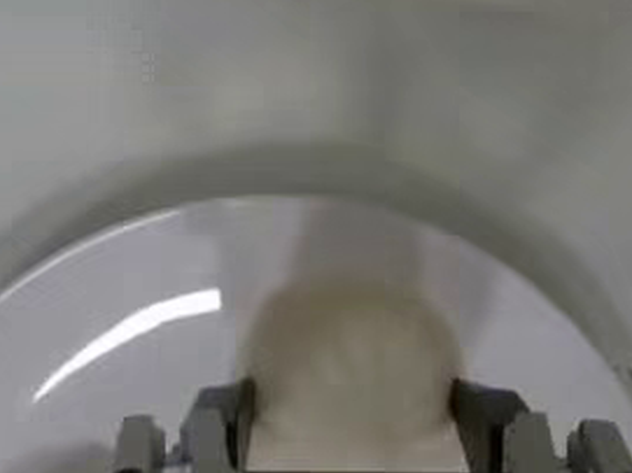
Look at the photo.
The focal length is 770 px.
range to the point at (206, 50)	31.0 centimetres
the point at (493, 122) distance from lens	32.2 centimetres
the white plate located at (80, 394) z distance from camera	29.9 centimetres
